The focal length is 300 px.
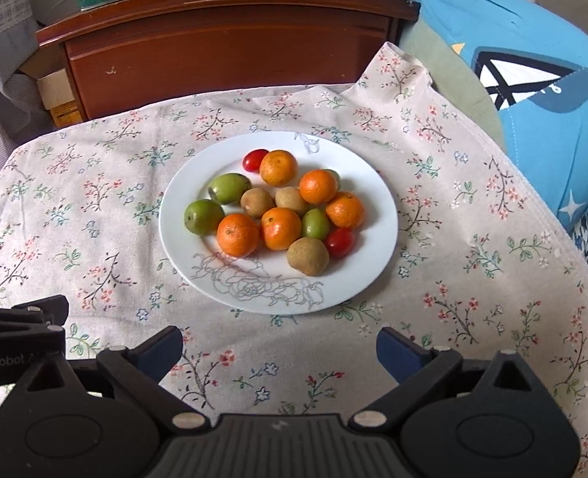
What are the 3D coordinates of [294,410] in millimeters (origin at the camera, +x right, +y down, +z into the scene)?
(2, 107, 172)

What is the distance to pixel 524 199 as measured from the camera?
20.0cm

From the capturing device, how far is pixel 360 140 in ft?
1.094

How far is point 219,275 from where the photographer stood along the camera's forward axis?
0.216 m

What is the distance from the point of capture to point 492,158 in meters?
0.226

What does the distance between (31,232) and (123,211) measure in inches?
4.63

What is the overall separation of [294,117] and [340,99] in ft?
0.236

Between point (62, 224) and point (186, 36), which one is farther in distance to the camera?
point (186, 36)

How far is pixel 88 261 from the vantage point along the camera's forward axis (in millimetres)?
226

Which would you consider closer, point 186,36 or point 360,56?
point 186,36

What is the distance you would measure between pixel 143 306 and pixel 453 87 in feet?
1.187

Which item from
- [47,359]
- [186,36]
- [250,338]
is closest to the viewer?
[47,359]

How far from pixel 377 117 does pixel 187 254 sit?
305 mm

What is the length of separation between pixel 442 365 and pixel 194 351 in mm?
164

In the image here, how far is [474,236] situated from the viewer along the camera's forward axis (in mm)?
261

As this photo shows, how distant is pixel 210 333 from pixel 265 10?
0.354 metres

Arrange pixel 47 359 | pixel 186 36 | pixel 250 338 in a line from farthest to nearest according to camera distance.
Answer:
pixel 186 36 → pixel 250 338 → pixel 47 359

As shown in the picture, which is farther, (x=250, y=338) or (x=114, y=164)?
(x=114, y=164)

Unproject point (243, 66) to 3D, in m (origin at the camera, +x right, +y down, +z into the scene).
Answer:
(-0.063, -0.230, 0.358)

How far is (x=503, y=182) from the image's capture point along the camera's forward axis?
221 millimetres

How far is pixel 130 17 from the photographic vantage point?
0.824 feet

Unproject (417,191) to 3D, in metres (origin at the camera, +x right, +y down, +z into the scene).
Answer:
(0.130, -0.050, 0.304)

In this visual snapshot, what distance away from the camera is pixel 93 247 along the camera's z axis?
234 mm
